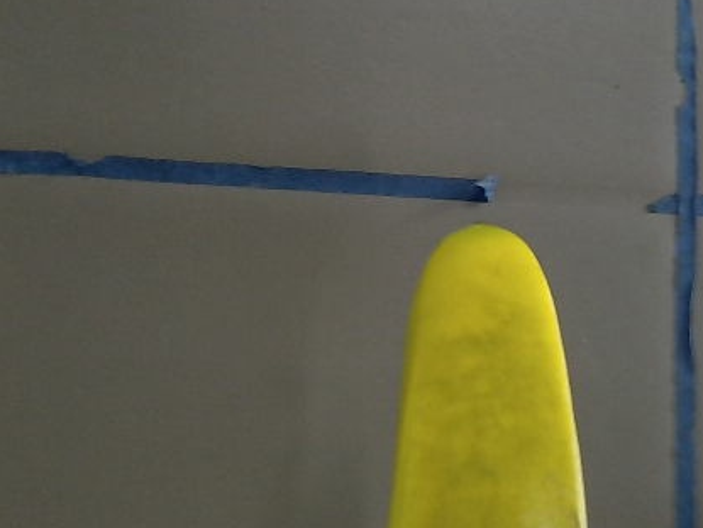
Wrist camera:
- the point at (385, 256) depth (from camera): 34.3 cm
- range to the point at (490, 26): 35.2 cm
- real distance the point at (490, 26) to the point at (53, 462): 26.7 cm
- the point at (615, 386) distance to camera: 34.1 cm
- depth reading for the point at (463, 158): 34.7 cm
